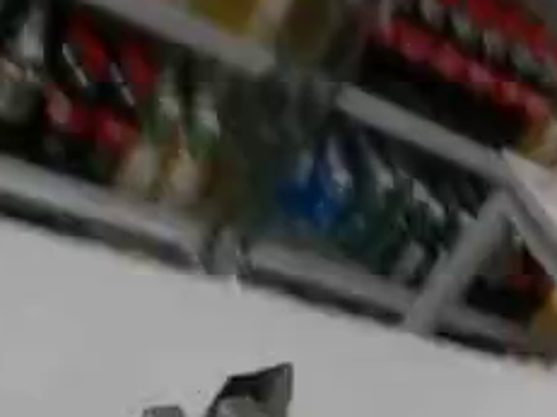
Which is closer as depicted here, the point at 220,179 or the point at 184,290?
the point at 184,290

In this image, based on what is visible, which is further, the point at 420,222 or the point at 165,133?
the point at 420,222

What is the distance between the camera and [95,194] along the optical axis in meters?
1.35

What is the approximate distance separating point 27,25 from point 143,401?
0.97 meters

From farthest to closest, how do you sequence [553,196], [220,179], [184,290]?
1. [220,179]
2. [553,196]
3. [184,290]

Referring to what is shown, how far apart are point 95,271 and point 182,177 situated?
2.861 feet

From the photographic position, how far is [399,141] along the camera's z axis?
64.80 inches

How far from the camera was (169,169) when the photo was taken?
1.38m

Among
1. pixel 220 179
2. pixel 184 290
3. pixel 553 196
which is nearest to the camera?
pixel 184 290

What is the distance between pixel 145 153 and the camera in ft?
4.41

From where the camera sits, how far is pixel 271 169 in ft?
4.31

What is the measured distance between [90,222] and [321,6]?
531mm

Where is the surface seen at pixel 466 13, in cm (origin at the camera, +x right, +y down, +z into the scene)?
(33.2, -34.4, 136.1)

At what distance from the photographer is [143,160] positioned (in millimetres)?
1353

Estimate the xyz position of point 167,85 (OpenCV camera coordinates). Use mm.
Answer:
(-179, -206, 1363)

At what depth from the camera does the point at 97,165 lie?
4.441 feet

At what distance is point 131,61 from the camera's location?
1.31m

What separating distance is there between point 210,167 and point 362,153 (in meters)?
0.30

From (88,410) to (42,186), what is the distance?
3.022 feet

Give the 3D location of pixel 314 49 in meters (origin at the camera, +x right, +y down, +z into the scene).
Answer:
(0.059, -0.244, 1.222)

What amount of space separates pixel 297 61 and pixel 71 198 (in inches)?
16.48

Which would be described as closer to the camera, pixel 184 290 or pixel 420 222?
pixel 184 290

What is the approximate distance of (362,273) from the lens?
1579mm
